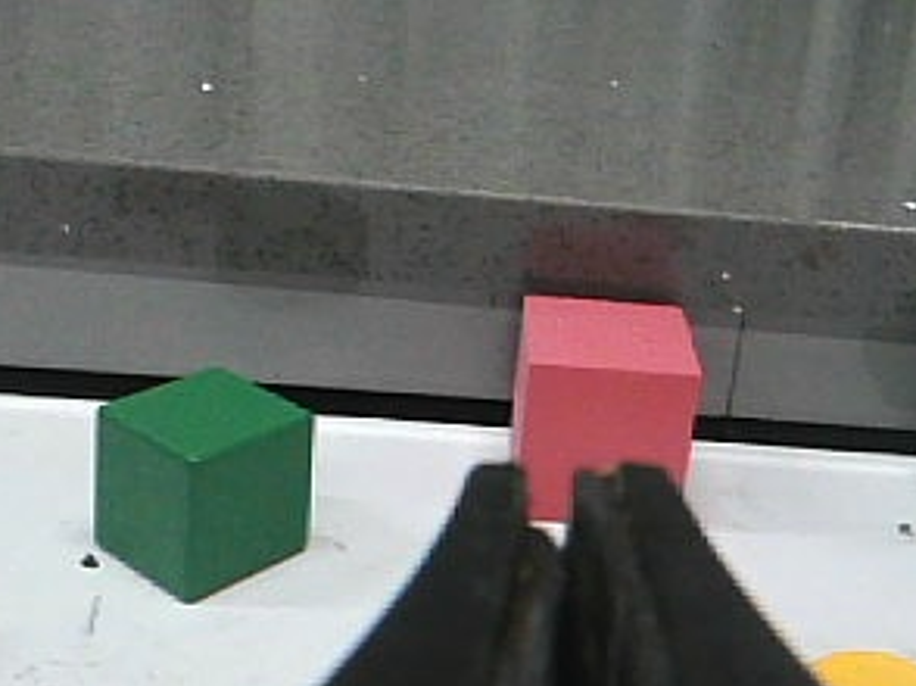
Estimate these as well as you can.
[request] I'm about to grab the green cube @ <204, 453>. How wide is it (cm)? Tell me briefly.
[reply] The span of the green cube @ <204, 453> from edge to edge is 6 cm.
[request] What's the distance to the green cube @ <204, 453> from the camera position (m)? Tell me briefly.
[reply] From the viewpoint of this photo, the green cube @ <204, 453> is 0.45 m away.
